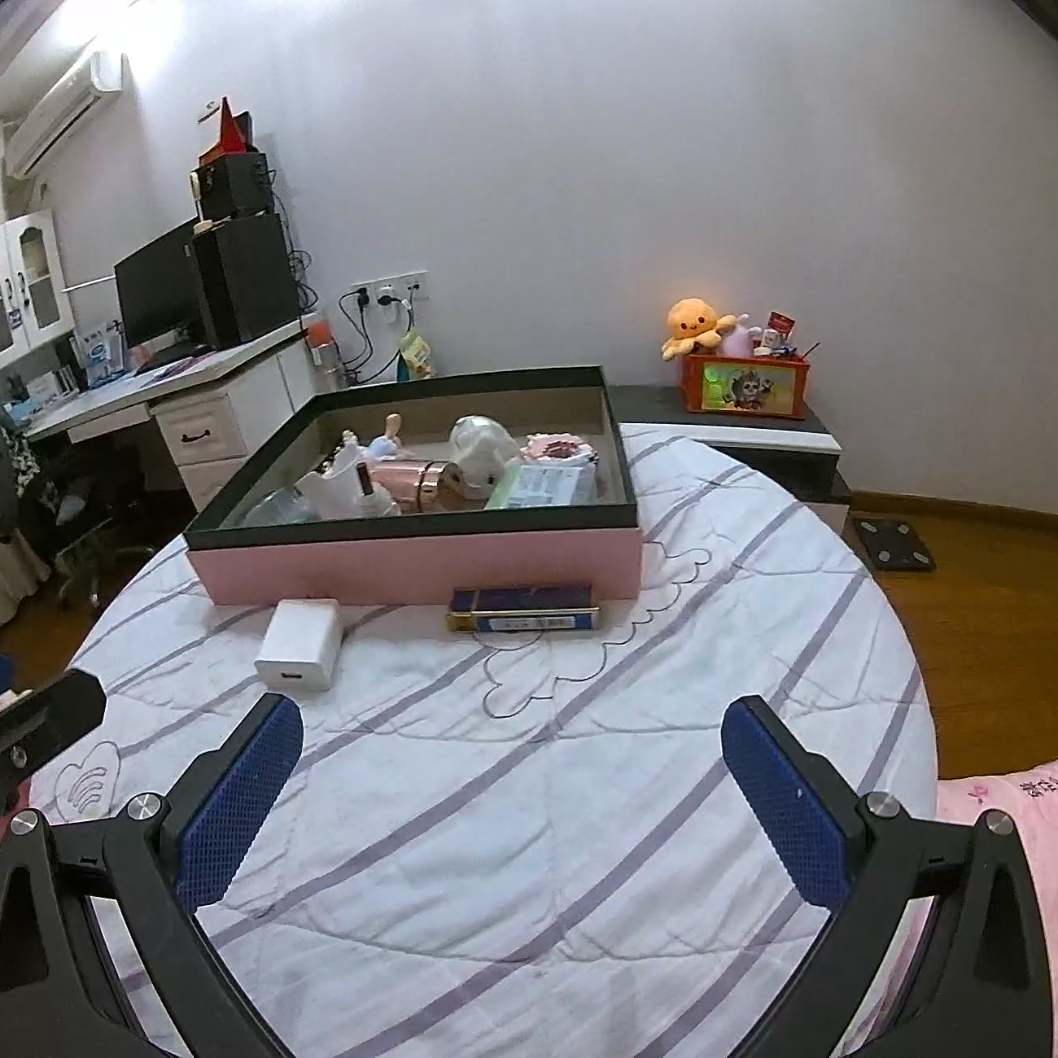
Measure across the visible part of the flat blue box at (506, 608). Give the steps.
True span ≈ 7.7 cm
Edge pixels: (447, 611), (596, 606)
Span in the image = √((596 − 447)² + (611 − 606)²) = 149 px
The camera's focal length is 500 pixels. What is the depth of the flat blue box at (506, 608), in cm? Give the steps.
Distance from the camera = focal length × true span ÷ span in the image = 500 × 7.7 ÷ 149 = 25.8 cm
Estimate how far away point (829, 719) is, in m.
0.186
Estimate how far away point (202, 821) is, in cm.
6.2
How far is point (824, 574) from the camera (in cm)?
25.9
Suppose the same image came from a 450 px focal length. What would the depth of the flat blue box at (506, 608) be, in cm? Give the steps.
Distance from the camera = focal length × true span ÷ span in the image = 450 × 7.7 ÷ 149 = 23.3 cm
